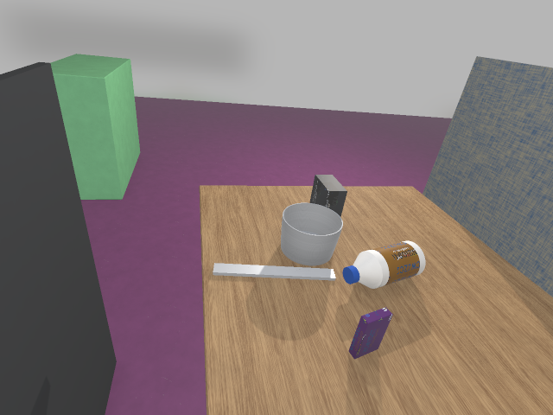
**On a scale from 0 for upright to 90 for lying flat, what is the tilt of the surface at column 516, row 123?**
~0°

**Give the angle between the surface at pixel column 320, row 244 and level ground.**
~87°

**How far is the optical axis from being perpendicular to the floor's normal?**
~30°

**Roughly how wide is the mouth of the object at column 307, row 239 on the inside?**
~12cm

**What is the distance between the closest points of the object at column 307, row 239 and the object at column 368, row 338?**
~17cm

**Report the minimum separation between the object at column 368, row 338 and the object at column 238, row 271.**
~13cm

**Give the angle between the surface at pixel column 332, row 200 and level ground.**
~90°

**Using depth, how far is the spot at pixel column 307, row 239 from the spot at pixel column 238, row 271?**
~14cm

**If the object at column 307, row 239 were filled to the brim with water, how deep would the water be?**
~7cm

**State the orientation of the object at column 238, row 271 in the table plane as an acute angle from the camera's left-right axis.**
~3°

